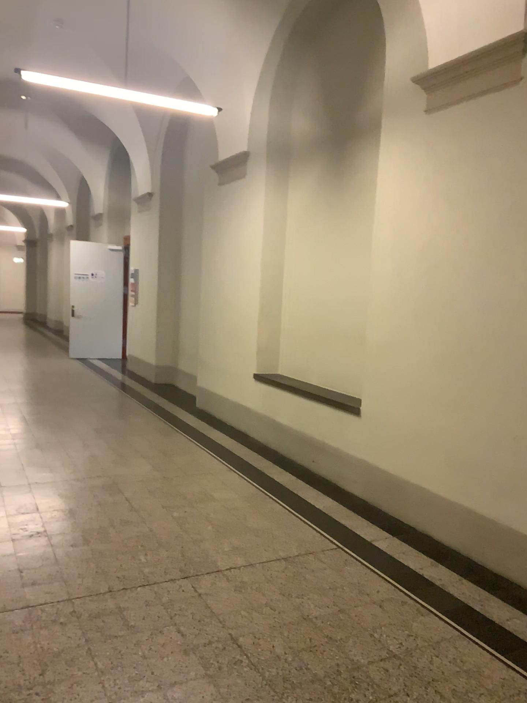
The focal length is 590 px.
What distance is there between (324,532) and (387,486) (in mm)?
777

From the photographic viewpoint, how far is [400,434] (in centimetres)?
421

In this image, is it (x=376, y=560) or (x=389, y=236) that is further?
(x=389, y=236)

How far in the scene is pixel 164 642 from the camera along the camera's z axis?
8.41 ft

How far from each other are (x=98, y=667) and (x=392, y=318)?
292 centimetres

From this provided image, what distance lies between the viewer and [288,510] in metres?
4.18

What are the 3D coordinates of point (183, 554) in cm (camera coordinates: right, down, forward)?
(-45, 122, 340)

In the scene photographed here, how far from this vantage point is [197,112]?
470cm

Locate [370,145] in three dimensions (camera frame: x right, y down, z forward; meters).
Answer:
(0.79, -1.46, 4.32)

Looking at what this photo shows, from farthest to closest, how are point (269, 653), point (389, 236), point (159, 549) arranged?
1. point (389, 236)
2. point (159, 549)
3. point (269, 653)

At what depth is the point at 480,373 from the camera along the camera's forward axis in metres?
3.54

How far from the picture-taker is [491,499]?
348 centimetres

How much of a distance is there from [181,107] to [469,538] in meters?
3.75

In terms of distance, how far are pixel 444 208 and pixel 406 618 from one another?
96.5 inches

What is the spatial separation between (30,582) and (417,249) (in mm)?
3101

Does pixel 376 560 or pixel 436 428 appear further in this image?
pixel 436 428

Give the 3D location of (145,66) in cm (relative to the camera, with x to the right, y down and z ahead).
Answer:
(-92, -219, 462)

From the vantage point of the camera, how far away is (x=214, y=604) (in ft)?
9.47

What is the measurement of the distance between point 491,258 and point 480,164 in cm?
58

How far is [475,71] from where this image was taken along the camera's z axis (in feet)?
11.6

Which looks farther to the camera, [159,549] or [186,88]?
[186,88]

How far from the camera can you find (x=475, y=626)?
2.81 m

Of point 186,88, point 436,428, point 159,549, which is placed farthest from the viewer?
point 186,88
